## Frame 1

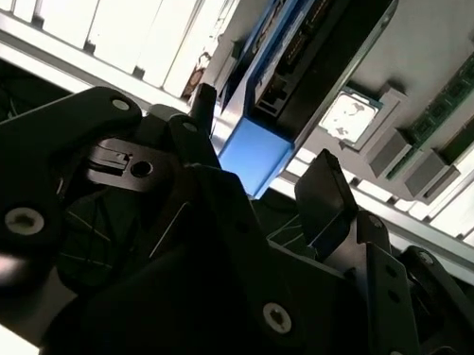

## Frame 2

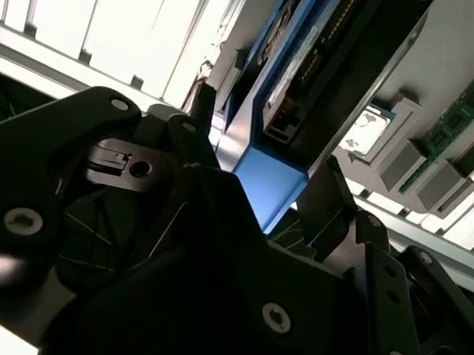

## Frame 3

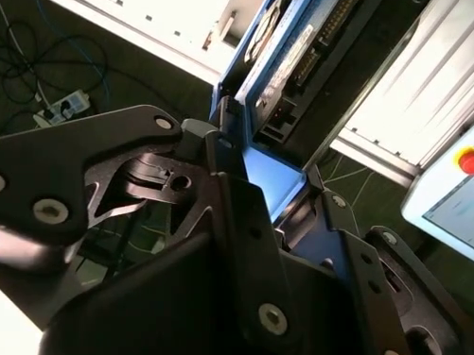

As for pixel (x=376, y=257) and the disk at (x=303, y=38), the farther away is the disk at (x=303, y=38).
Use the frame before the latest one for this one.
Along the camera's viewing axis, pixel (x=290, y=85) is 10.9 cm out.
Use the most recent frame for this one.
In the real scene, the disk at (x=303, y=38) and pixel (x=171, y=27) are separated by 39.0 cm, point to point.
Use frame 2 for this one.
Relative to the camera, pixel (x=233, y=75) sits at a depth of 22.8 cm.
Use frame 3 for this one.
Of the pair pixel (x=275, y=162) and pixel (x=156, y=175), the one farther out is pixel (x=275, y=162).
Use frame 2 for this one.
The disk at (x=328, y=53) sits 10.2 cm from the camera.
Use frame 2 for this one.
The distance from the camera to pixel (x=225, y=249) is 7.5 cm.
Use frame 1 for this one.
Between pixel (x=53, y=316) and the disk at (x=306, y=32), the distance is 10.0 cm.
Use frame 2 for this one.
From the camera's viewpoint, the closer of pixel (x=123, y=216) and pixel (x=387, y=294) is pixel (x=387, y=294).
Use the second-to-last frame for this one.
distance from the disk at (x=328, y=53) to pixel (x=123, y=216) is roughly 134.0 cm
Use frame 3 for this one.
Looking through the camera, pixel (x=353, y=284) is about 9.0 cm away.
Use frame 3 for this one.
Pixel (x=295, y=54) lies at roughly 13.0 cm from the camera.
